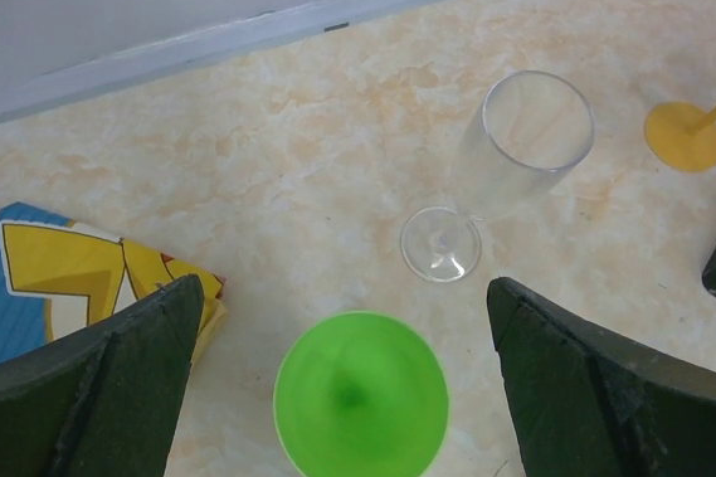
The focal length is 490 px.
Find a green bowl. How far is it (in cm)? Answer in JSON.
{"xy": [359, 389], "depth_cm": 26.1}
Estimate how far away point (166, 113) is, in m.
0.46
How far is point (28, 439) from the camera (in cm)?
7.0
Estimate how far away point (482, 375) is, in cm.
39.1
